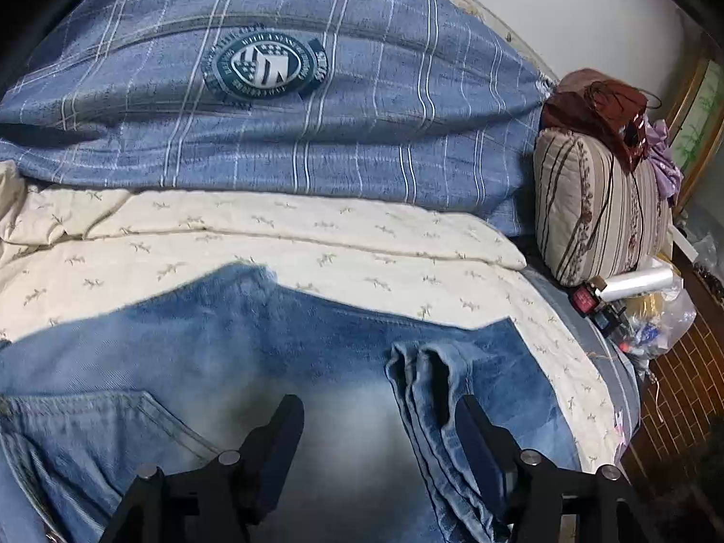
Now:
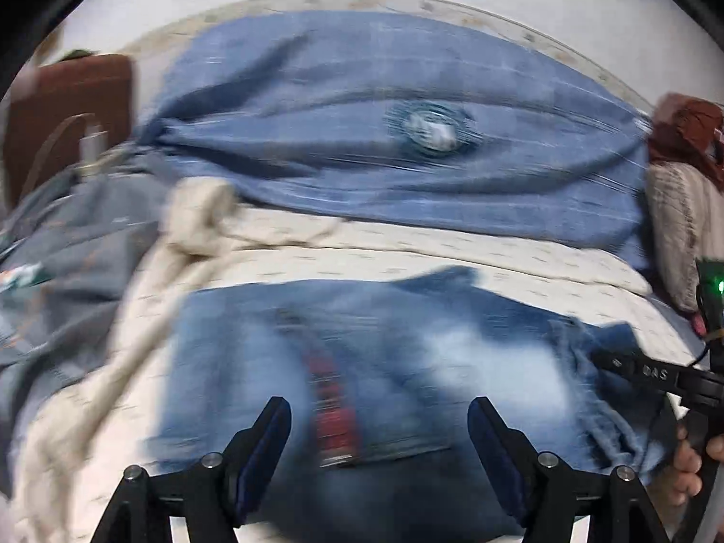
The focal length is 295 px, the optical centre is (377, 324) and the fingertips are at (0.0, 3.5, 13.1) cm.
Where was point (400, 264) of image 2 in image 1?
[182, 254]
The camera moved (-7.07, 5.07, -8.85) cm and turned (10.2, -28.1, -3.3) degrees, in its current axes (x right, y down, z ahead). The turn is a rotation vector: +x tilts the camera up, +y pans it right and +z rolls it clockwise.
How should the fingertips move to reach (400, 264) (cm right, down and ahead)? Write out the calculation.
Same point in image 1: (182, 254)
Lens distortion: too large to triangulate
Estimated depth ≈ 35.5 cm
Right of the camera ≈ 2.8 cm
Down from the camera ≈ -7.4 cm
Offset = (right, down, depth) - fingertips = (2.8, -7.4, 35.5) - (0.0, 3.5, 13.1) = (2.8, -10.9, 22.4) cm
Would closing now pinch that exact spot? no
